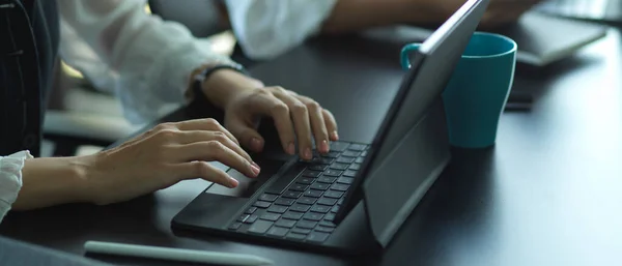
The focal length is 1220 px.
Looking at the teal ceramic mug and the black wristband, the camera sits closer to the teal ceramic mug.
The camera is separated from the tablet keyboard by 1027mm.
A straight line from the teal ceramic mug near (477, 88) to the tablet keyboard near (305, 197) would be 208mm long.
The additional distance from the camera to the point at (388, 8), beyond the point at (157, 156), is 479mm.
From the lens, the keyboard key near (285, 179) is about 1065mm away.
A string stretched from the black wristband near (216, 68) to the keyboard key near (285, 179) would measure 294mm.
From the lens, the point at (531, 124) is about 1198mm away.
